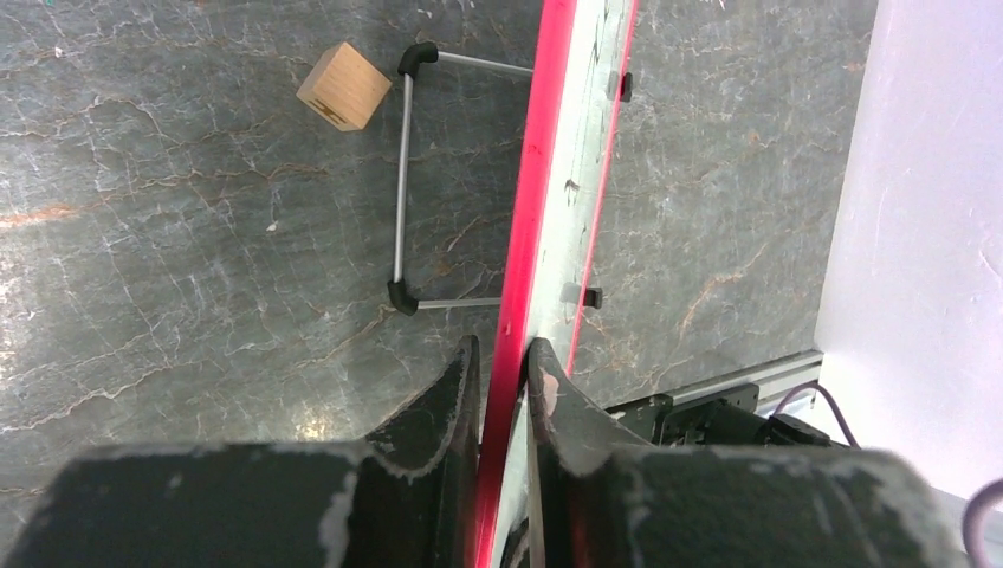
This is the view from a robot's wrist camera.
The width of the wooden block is 35 millimetres.
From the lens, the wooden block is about 249 millimetres away.
